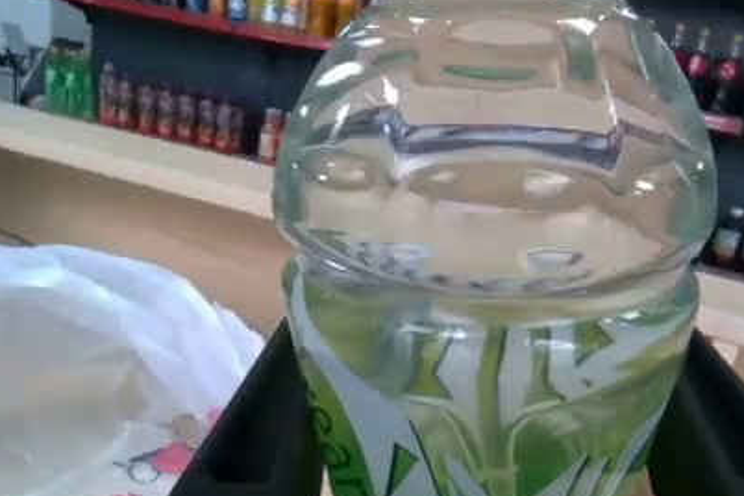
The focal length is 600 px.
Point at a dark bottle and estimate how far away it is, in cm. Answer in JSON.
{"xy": [728, 67], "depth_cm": 168.4}
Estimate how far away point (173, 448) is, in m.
0.418
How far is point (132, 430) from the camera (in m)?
0.428
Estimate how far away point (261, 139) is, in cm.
193.9
